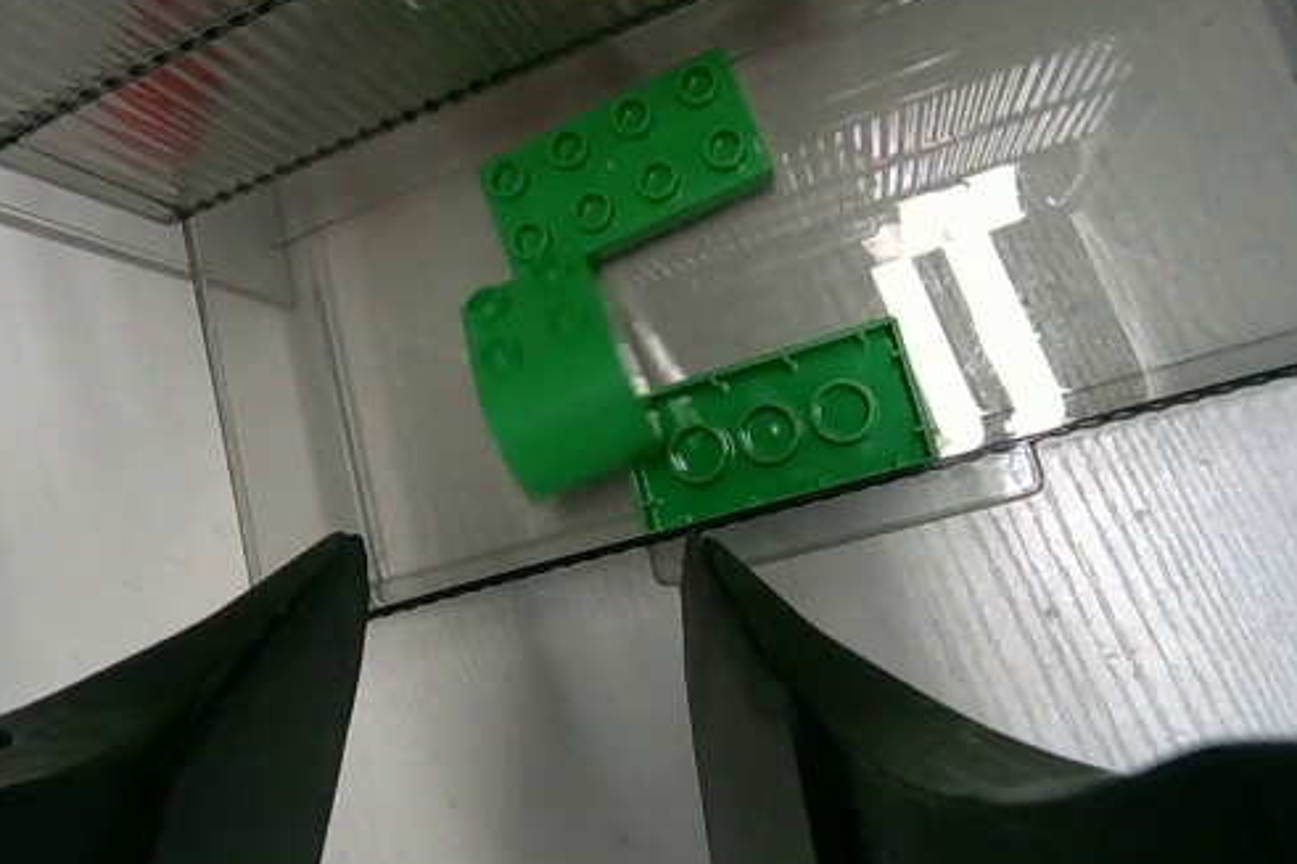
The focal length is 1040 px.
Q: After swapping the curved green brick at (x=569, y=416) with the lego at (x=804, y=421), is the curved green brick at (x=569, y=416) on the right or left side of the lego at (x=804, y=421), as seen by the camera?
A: Right
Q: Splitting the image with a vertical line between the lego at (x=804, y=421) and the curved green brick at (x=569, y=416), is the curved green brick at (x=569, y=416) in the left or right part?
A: Left
